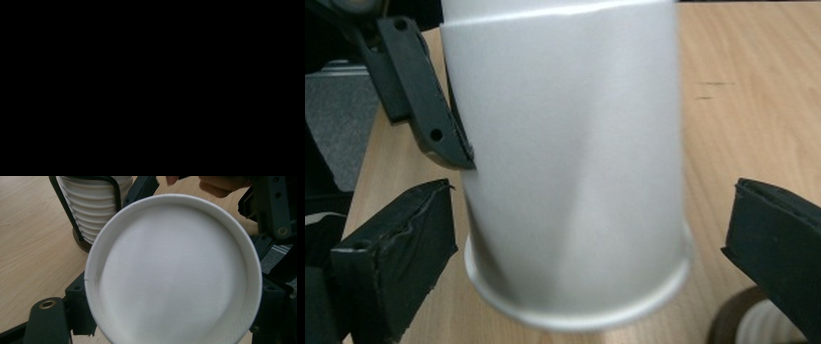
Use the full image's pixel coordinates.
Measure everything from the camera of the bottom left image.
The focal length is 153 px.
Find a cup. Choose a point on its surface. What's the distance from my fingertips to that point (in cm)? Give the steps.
Where the fingertips would meet: at (161, 270), depth ~ 11.4 cm
Cup: at (175, 274), depth ~ 7.4 cm
Forward = object depth - fingertip depth = 7.4 - 11.4 = -4.0 cm
Right of the fingertips ~ 0.3 cm
Down from the fingertips ~ -0.1 cm
Distance = sqrt(forward**2 + right**2 + down**2) = sqrt((-4.0)**2 + 0.3**2 + (-0.1)**2) = 4.0 cm
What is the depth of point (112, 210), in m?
0.187
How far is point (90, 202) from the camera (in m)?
0.173
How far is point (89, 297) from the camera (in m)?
0.070
